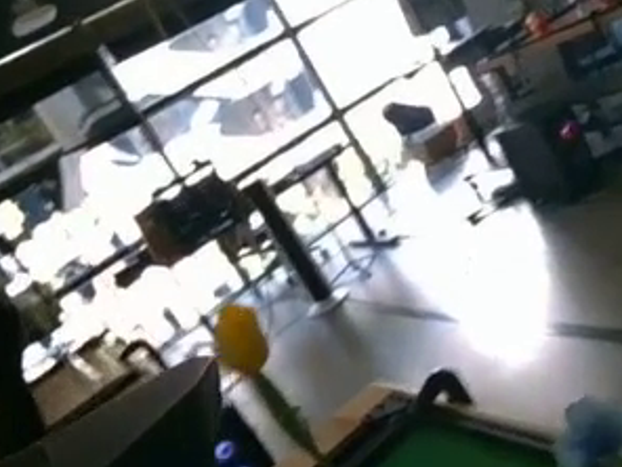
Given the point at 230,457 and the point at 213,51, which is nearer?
the point at 230,457

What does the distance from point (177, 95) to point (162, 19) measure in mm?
534

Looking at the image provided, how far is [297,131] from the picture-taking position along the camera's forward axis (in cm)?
482.9

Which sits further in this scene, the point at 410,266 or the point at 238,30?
the point at 238,30

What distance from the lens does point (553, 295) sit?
9.007 feet

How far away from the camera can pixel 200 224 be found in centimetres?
423.5

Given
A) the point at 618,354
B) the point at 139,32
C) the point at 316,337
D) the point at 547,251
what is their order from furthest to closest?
the point at 139,32 > the point at 316,337 > the point at 547,251 > the point at 618,354

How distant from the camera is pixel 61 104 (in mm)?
4632

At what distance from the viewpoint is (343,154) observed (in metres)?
4.85

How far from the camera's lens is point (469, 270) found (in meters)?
3.49

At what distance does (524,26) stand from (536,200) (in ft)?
3.19

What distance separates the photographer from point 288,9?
478.1 centimetres

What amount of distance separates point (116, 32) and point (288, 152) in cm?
135.8

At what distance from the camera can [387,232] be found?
15.715ft

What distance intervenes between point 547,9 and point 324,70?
5.311ft

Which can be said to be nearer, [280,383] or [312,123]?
[280,383]

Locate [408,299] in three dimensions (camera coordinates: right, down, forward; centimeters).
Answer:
(52.7, 35.3, 359.0)

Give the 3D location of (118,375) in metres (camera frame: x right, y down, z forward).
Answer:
(-0.507, 0.380, 1.855)

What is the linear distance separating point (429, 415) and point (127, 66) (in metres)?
4.32

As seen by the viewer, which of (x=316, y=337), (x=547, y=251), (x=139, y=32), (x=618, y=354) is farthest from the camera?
(x=139, y=32)

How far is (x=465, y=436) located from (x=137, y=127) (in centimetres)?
422.2

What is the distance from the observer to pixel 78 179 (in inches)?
178.77

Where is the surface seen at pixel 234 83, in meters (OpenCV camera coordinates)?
(-0.501, -1.010, 4.741)
